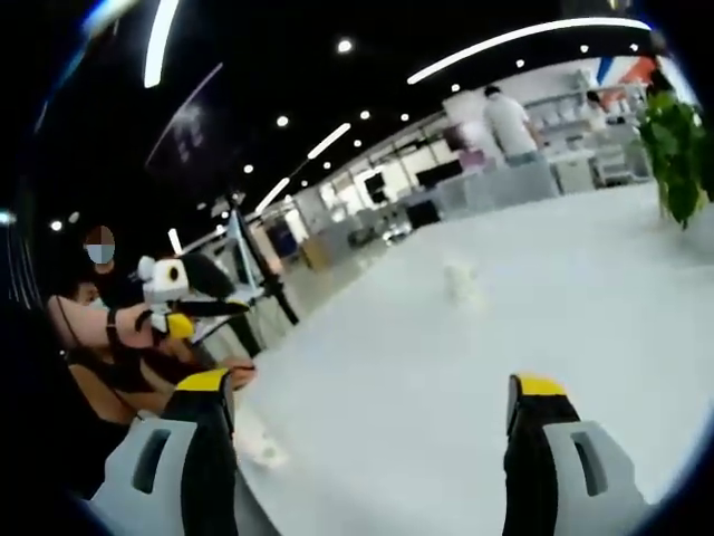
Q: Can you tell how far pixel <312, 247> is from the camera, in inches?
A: It's about 207.2 inches away.
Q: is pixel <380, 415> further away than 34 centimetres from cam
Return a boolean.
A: False
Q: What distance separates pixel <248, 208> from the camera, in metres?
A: 4.755 metres, roughly.
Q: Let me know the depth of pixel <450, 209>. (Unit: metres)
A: The depth is 2.027 metres.
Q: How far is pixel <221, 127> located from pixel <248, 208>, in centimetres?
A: 498.8 centimetres or so.
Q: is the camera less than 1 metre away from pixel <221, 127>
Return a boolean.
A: True
